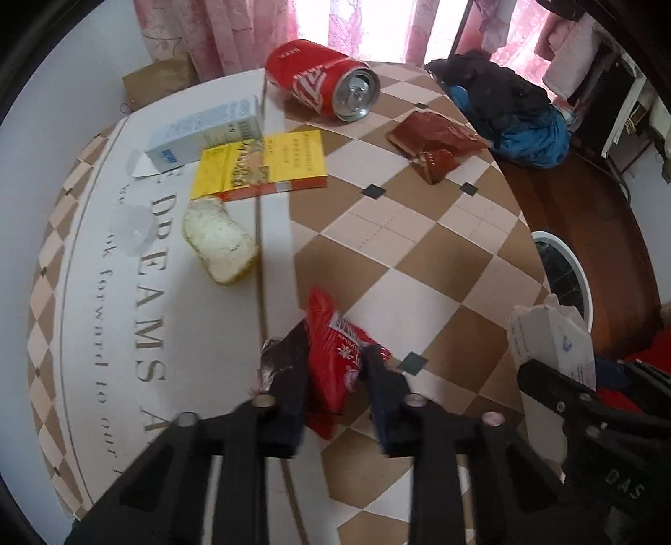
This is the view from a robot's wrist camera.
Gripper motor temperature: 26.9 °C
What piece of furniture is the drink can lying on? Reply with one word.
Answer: Table
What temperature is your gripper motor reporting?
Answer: 26.9 °C
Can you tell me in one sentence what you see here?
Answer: Your gripper is holding a red wrapper over a table with a diamond pattern, where a red can, a yellow packet, a piece of bread and other packaging lie, with pink curtains and piled clothes in the background.
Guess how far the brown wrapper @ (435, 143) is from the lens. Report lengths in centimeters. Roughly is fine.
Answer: 17
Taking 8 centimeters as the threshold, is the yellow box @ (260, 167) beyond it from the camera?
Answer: yes
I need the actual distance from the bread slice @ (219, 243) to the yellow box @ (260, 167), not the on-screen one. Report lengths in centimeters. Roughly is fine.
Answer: 6
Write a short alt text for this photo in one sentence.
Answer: A black gripper holds a crumpled red wrapper above a checkered table scattered with packaging, a can and a piece of bread.
